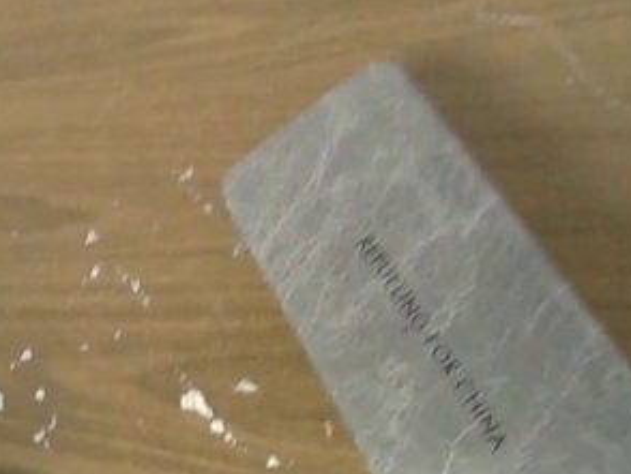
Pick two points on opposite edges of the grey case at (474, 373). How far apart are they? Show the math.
Actual size ≈ 6.4 cm
Edges: (365, 455), (578, 297)
Size in pixels = √((578 − 365)² + (455 − 297)²) = 265 px
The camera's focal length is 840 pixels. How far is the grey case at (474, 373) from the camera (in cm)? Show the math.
Distance = focal length × actual size ÷ size in pixels = 840 × 6.4 ÷ 265 = 20.3 cm
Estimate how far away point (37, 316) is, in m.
0.329
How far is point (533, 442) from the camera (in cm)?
19.4
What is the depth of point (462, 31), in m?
0.272
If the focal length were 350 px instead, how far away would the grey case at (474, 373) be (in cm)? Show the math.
Distance = focal length × actual size ÷ size in pixels = 350 × 6.4 ÷ 265 = 8.5 cm
